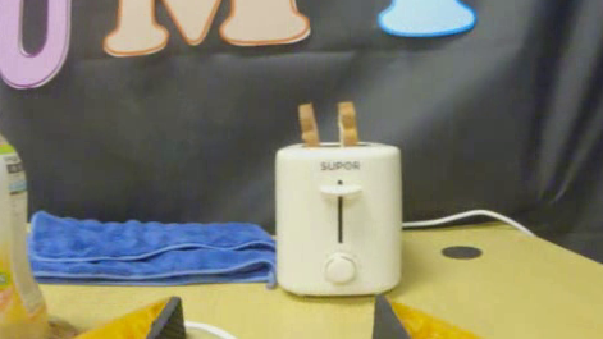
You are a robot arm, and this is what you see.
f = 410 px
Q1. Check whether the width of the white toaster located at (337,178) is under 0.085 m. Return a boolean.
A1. False

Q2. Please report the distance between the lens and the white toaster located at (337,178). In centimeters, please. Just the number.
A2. 41.5

